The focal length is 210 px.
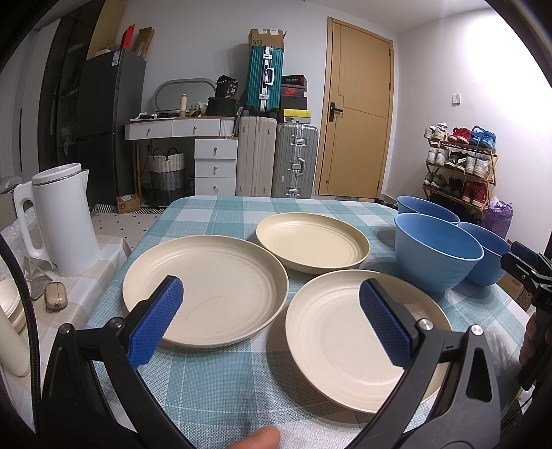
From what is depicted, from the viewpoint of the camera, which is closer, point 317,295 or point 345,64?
point 317,295

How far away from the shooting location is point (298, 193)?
2151 millimetres

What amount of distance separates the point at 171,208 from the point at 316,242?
1.320ft

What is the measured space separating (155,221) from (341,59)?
305.3 cm

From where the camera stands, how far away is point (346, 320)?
0.234m

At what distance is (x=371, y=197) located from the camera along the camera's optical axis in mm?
2988

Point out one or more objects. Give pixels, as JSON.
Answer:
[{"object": "white kettle", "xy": [57, 221]}]

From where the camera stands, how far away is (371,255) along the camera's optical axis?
408mm

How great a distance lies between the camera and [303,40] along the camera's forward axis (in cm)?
207.5

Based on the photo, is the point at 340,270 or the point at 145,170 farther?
the point at 145,170

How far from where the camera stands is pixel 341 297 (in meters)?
0.270

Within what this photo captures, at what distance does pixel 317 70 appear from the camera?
2.259 meters

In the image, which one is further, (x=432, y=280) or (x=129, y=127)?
(x=129, y=127)

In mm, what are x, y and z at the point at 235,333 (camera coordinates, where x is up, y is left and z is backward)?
(-133, 38, -212)

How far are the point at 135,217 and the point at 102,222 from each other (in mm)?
352

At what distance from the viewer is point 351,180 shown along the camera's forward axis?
112.17 inches

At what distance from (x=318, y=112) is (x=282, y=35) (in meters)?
1.116

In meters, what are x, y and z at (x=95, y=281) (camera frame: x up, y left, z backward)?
(-0.157, 0.410, -0.356)
